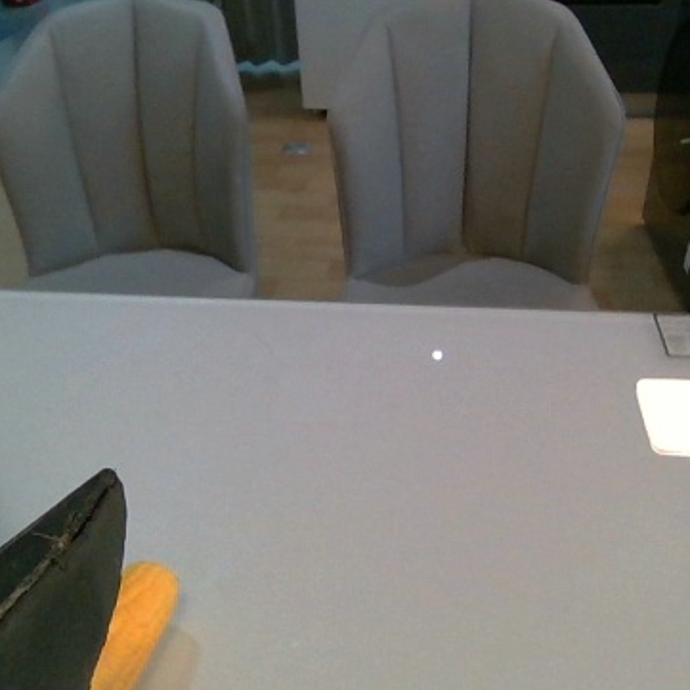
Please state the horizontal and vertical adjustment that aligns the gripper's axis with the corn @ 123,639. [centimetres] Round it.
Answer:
Shift 15 centimetres to the left and 29 centimetres down.
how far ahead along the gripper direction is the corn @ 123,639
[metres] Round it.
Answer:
0.21 metres in the pointing direction.
